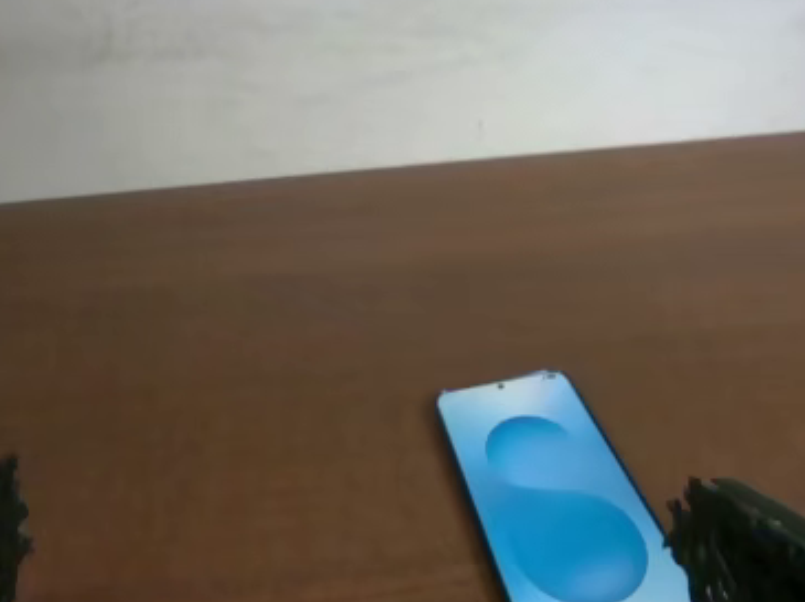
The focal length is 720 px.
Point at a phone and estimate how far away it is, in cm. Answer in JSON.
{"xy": [592, 574], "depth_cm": 29.6}
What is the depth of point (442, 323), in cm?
44.7
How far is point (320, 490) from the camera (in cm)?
34.6
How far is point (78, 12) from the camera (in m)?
0.541
